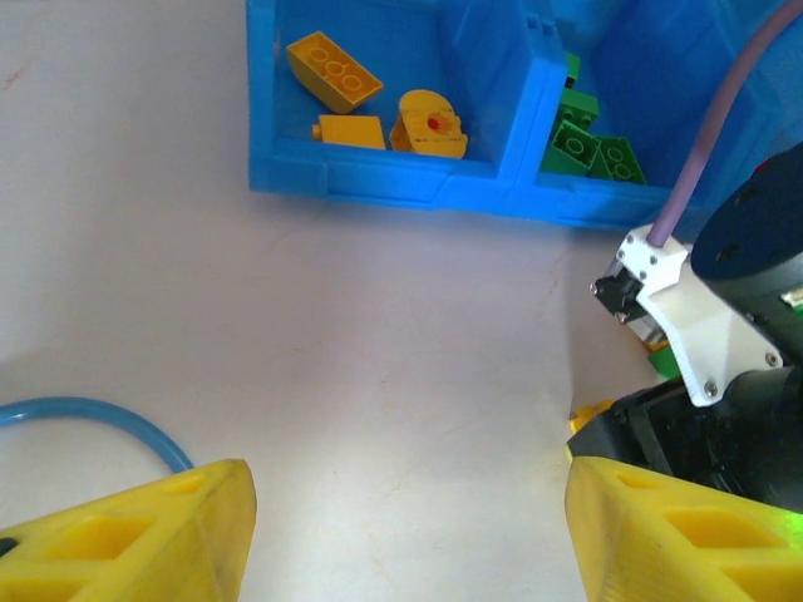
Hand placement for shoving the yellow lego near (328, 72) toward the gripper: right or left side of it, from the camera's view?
Left
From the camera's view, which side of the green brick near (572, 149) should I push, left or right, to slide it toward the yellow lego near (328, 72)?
Right
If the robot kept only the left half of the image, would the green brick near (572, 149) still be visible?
No
